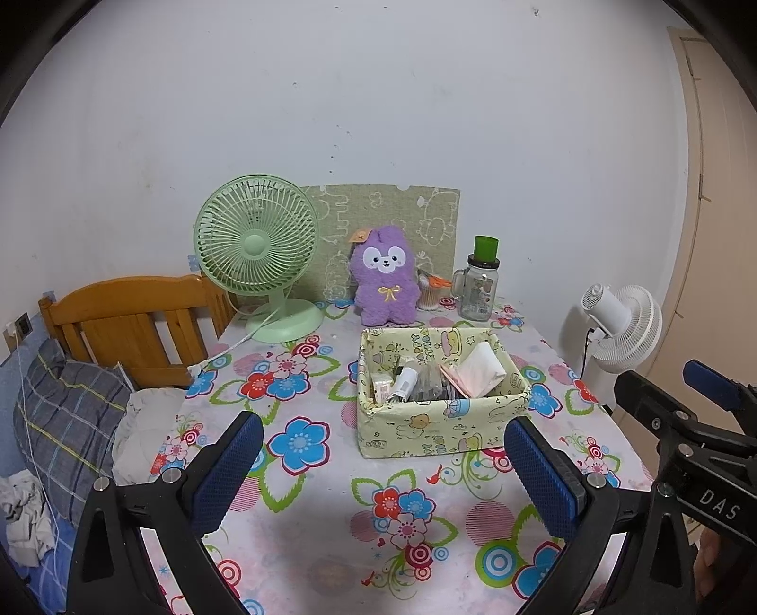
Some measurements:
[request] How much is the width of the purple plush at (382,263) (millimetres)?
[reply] 121 mm
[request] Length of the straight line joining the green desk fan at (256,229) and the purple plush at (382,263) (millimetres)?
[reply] 272 mm
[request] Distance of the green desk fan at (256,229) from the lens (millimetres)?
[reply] 398 mm
